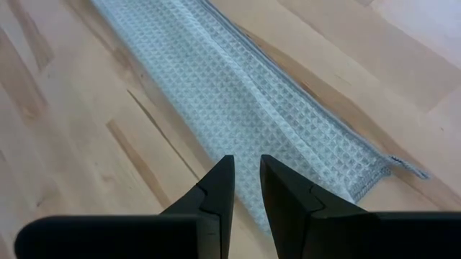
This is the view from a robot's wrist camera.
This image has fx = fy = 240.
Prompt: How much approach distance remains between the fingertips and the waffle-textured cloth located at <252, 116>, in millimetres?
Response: Something like 111 mm.

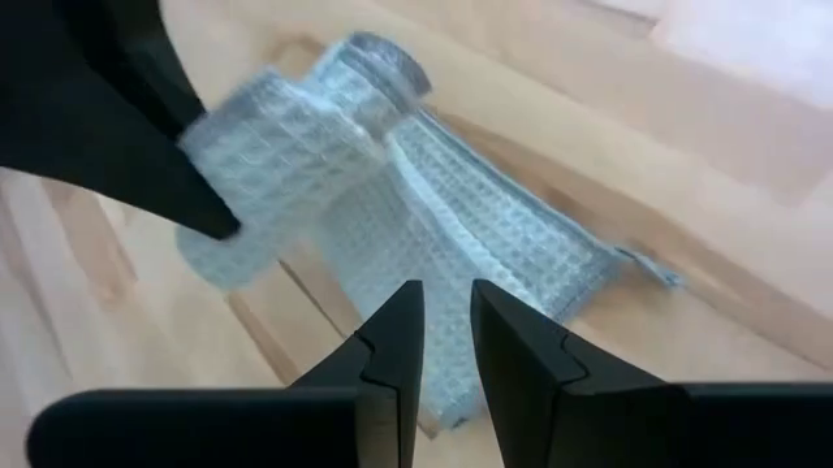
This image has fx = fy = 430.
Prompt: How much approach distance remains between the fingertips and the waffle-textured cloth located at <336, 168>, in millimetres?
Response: Something like 22 mm.

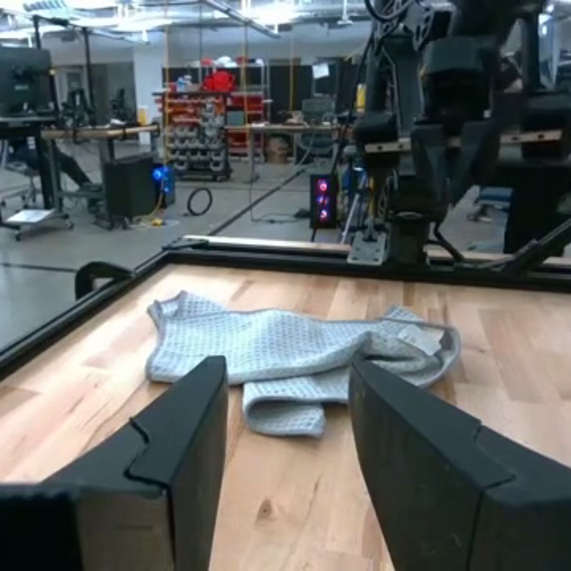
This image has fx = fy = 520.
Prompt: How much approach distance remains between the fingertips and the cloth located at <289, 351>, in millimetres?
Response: Something like 338 mm.

